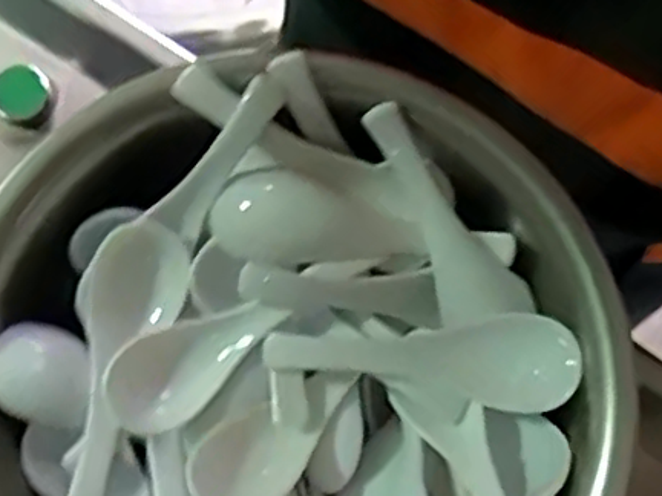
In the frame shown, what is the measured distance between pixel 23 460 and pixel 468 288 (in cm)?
18.5

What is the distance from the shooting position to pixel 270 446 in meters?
0.339

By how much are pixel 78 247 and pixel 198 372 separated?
69 mm

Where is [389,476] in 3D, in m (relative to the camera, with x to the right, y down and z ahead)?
(0.023, 0.091, 0.353)

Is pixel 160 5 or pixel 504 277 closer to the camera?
pixel 504 277

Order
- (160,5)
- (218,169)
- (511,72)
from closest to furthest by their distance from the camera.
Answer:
(511,72) → (218,169) → (160,5)

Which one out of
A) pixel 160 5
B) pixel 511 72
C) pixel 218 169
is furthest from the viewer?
pixel 160 5

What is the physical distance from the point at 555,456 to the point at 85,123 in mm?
216

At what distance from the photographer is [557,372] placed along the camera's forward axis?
1.082 feet

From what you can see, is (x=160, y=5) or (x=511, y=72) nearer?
(x=511, y=72)

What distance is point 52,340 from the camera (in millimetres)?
349

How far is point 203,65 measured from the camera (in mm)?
337

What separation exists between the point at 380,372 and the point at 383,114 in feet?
0.326

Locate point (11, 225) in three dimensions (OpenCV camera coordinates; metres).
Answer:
(-0.119, -0.008, 0.338)

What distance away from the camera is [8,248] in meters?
0.339

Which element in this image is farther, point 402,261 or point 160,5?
point 160,5

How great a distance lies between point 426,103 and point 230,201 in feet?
0.279

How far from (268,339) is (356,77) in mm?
106

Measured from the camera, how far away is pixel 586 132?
1.018ft

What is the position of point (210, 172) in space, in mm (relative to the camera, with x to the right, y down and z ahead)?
(-46, -29, 343)

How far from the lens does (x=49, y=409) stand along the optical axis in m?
0.352

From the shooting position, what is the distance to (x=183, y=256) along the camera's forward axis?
13.90 inches

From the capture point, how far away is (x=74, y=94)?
1.540 ft
